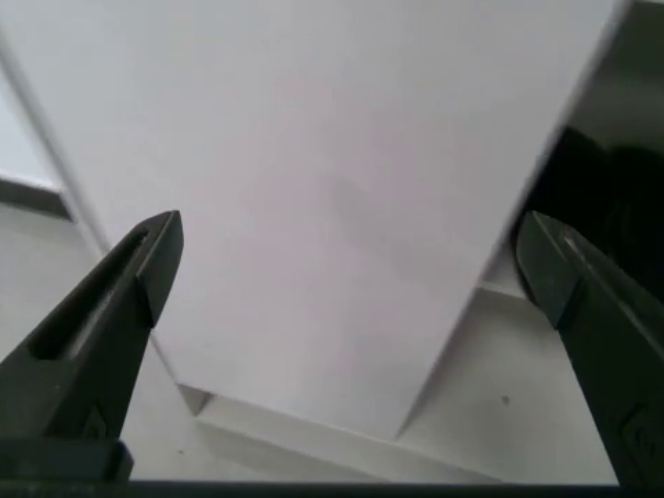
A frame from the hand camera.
<question>In this picture, how far from the camera is the surface at <580, 287>? Use millimeters. Number only.</question>
<answer>100</answer>
<question>Report the depth value at the surface at <231, 36>. Use millimeters. Number only.</question>
<answer>200</answer>
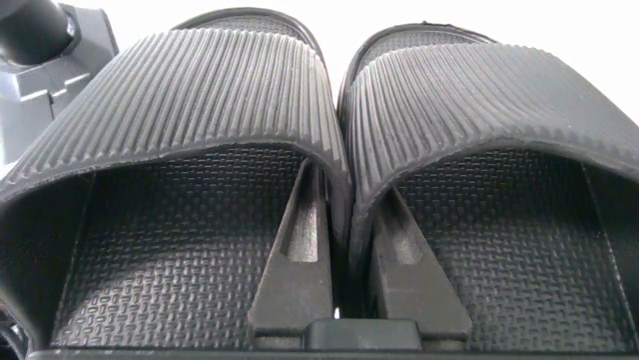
<question>In this picture, how far from the camera is the surface at <88, 287>? Use millimeters. Number only.</question>
<answer>92</answer>
<question>Report the depth value at the surface at <600, 73>. Use millimeters. Number only.</question>
<answer>348</answer>
